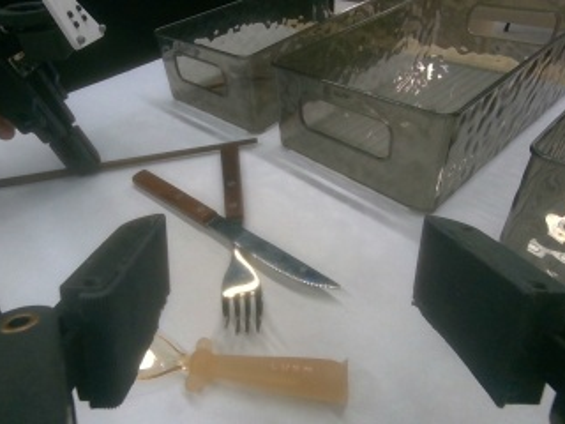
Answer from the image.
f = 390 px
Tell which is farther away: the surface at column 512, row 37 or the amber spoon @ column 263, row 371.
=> The surface at column 512, row 37 lies farther out.
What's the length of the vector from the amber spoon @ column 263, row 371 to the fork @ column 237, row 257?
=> Estimated: 87 mm.
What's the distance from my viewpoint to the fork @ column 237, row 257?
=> Roughly 255 mm from the viewpoint.
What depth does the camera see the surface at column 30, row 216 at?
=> Maybe 305 mm.
